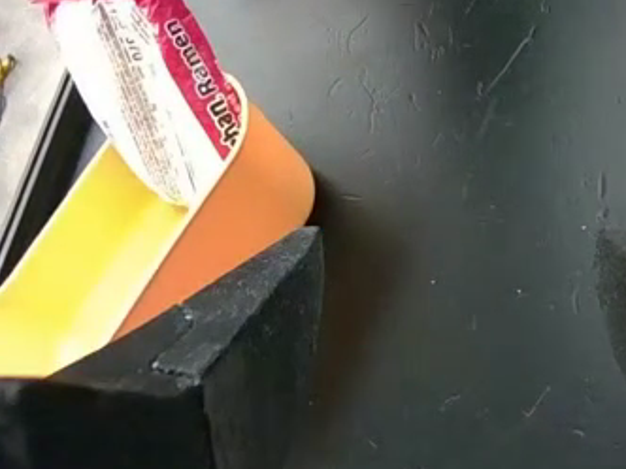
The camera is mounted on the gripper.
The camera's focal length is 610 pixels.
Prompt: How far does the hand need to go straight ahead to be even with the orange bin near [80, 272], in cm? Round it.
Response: Looking down the gripper's axis, the fingertips are behind the orange bin near [80, 272] by 22 centimeters.

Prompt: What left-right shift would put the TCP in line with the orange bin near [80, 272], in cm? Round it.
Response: Measured left/right from the fingertips, the orange bin near [80, 272] sits 21 centimeters to the left.

